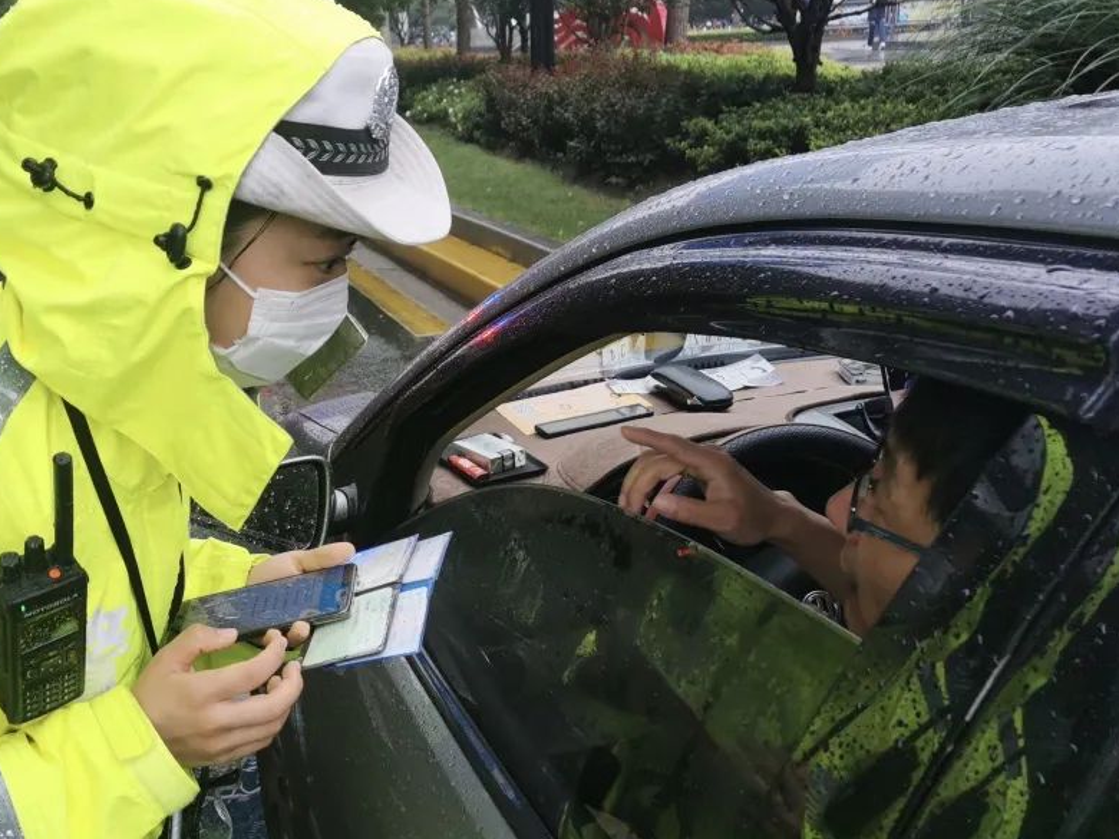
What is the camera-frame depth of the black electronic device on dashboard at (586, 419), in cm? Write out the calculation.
Edges: (535, 433), (651, 408)
Physical span parallel to the image plane: about 25.6 cm
Apparent span = sqrt((651 - 535)^2 + (433 - 408)^2) = 119 px
Focal length: about 1060 px
Distance = focal length * physical span / apparent span = 1060 * 25.6 / 119 = 228.0 cm
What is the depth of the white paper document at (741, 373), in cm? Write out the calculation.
Edges: (703, 372), (780, 380)
Physical span parallel to the image plane: about 18.8 cm
Apparent span = sqrt((780 - 703)^2 + (380 - 372)^2) = 77 px
Distance = focal length * physical span / apparent span = 1060 * 18.8 / 77 = 258.8 cm
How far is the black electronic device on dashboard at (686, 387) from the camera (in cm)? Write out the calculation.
Edges: (649, 373), (732, 404)
Physical span parallel to the image plane: about 20.0 cm
Apparent span = sqrt((732 - 649)^2 + (404 - 373)^2) = 89 px
Distance = focal length * physical span / apparent span = 1060 * 20.0 / 89 = 238.2 cm
